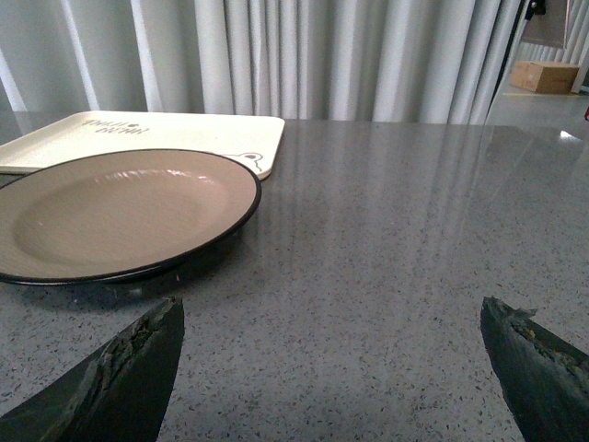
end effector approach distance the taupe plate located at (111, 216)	8in.
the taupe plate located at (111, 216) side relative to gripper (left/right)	Left.
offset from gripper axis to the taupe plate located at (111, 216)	Left 7in and down 4in.
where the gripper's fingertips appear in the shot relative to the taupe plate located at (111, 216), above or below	Below.
